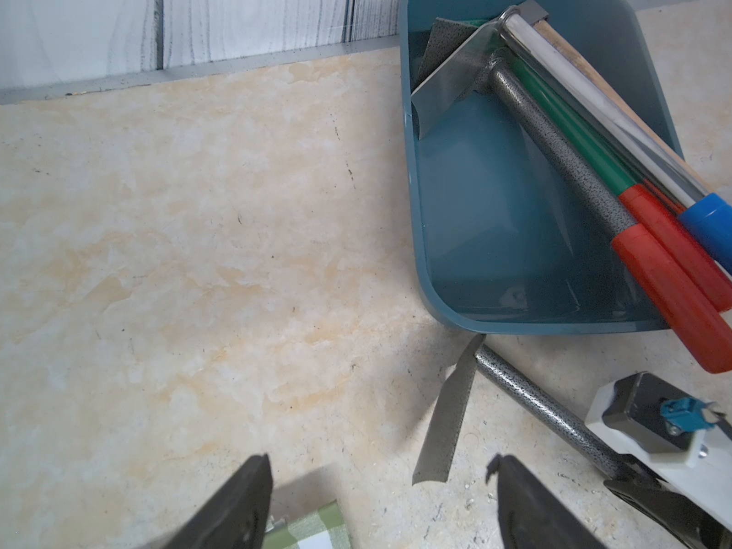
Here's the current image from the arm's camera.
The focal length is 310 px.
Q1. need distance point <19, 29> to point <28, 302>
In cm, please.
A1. approx. 25.8 centimeters

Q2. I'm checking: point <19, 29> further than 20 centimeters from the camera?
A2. yes

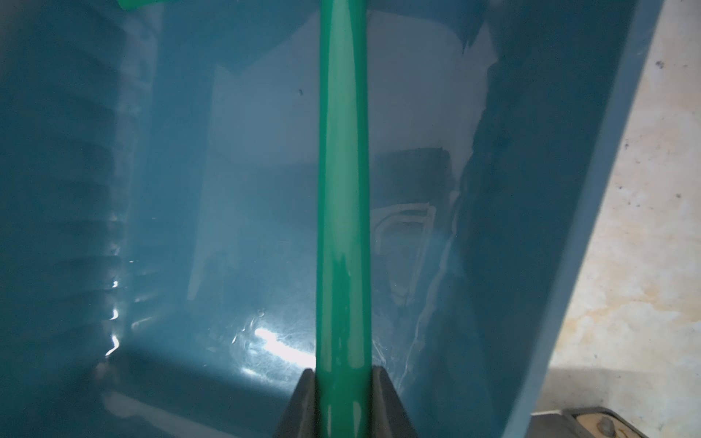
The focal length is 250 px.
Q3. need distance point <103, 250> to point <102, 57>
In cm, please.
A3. approx. 10.5 centimeters

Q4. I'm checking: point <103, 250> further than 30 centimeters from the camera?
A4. no

